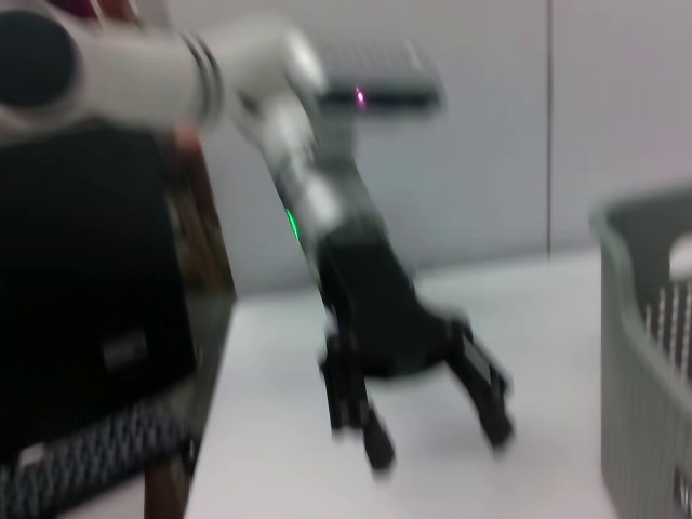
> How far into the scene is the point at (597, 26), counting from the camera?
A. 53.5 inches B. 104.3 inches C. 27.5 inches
C
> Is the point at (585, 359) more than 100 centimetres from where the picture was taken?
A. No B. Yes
A
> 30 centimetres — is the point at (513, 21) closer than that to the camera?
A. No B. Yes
A
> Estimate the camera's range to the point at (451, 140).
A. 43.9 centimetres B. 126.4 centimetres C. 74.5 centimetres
C
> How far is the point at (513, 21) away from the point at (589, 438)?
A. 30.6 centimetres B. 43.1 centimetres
B
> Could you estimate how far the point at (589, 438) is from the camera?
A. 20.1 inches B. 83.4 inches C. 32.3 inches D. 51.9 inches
A
